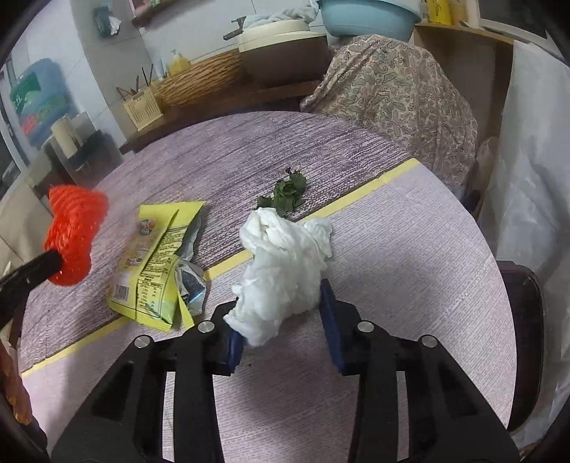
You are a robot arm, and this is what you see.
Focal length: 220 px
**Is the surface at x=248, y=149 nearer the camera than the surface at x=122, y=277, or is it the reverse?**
surface at x=122, y=277

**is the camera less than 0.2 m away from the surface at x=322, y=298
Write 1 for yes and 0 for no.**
1

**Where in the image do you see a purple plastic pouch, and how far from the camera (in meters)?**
Not in frame.

